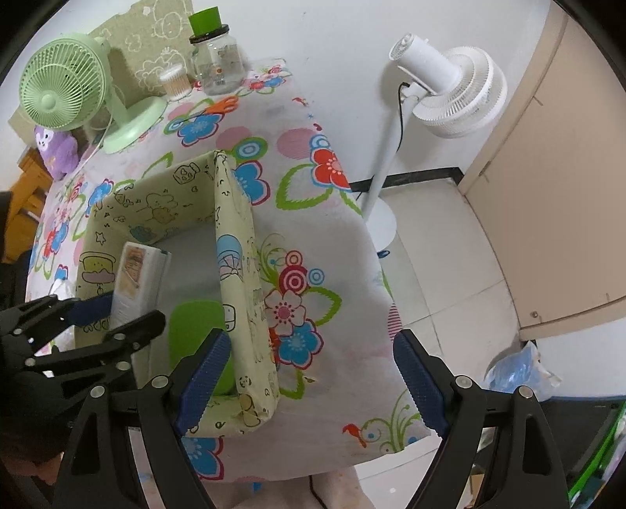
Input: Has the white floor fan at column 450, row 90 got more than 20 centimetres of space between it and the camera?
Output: yes
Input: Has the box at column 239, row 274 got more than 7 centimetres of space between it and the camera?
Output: yes
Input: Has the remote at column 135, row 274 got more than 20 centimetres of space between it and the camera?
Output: no
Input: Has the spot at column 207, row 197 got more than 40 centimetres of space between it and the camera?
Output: no
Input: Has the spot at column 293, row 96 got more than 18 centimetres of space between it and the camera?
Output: yes
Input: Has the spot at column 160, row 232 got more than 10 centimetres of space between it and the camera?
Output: yes
